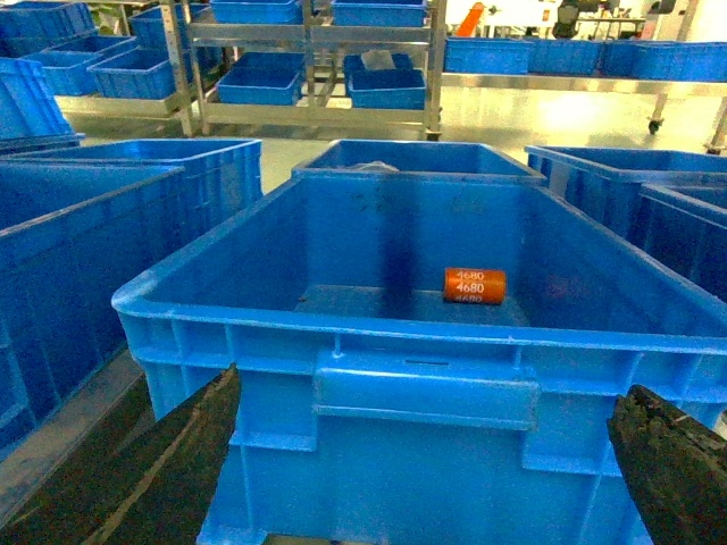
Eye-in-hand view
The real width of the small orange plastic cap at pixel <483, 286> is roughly 1.7 inches.
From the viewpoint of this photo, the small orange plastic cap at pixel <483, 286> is 23.0 inches away.
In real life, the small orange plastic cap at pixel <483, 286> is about 3.1 inches long.
